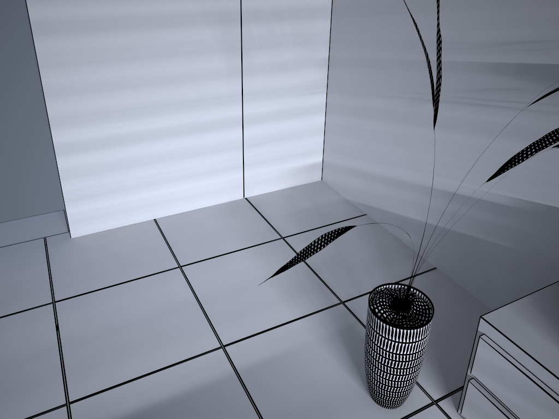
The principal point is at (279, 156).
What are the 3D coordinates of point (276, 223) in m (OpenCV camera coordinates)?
(-0.02, 0.41, 2.90)

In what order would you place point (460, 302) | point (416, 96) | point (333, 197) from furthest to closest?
point (333, 197) → point (416, 96) → point (460, 302)

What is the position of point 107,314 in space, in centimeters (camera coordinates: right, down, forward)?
(-78, 72, 217)

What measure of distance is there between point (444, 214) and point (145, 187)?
166 centimetres

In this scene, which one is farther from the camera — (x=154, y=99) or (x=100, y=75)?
(x=154, y=99)

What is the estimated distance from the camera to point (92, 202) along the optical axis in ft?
8.86

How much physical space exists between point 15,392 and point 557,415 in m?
1.83

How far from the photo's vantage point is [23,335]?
2050mm

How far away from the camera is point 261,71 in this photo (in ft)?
9.48

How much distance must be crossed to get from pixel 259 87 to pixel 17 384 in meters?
1.90

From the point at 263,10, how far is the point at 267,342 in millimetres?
1774

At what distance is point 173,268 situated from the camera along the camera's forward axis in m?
2.49

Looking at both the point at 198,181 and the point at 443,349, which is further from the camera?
the point at 198,181

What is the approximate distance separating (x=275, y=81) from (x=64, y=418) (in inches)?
79.3

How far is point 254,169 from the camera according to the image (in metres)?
3.13

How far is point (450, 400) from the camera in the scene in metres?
1.79

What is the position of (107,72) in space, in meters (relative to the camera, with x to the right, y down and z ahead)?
(-0.88, -0.43, 2.48)

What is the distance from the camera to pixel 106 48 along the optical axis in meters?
2.43

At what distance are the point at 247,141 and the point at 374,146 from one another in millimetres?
787

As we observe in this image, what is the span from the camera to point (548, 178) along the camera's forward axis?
1.87 m

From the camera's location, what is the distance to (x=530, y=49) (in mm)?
1838

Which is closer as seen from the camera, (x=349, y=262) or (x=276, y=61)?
(x=349, y=262)

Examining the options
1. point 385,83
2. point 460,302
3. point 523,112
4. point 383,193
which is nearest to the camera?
point 523,112
